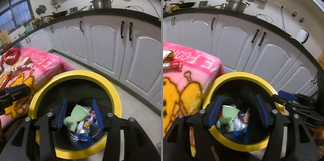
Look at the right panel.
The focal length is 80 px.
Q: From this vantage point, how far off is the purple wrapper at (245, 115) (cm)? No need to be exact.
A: 37 cm
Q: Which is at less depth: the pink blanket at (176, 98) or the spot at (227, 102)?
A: the pink blanket at (176, 98)
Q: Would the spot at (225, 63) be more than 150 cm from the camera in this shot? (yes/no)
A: no
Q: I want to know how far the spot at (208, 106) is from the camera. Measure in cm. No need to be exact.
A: 9 cm
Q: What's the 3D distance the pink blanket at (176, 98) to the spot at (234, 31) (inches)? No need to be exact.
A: 24 in
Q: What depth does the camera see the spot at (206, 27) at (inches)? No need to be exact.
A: 21 in
